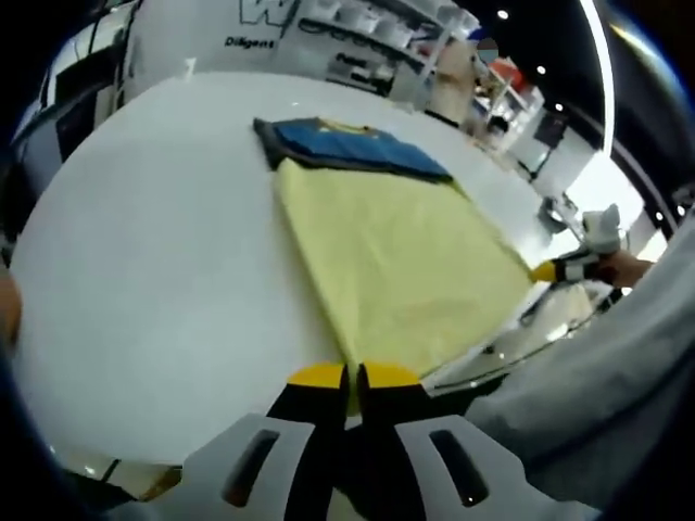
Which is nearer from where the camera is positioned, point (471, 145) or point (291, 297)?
point (291, 297)

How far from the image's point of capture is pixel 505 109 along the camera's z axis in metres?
2.65

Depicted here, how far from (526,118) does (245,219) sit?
5133 millimetres

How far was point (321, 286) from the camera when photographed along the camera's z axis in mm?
162

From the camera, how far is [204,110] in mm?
315

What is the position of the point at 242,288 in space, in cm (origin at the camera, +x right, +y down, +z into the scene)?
(-7.7, 1.9, 14.8)

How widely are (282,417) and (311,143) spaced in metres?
0.32

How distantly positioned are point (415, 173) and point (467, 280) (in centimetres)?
21.6

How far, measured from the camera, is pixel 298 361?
13.1 centimetres

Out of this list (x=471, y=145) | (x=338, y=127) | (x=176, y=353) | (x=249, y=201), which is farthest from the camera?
(x=471, y=145)

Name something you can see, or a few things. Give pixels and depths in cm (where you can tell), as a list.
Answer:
- grey sleeve [592,380]
- white tabletop [141,250]
- yellow garment [396,261]: 20.8 cm

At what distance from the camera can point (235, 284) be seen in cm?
14.7

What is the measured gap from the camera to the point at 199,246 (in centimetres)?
15.3

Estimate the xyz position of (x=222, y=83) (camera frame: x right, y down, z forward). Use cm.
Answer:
(-43.0, -58.6, 49.3)

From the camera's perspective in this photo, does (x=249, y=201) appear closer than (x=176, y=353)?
No

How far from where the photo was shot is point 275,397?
4.41 inches

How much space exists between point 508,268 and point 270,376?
13.78 inches

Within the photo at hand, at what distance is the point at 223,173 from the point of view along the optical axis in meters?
0.21
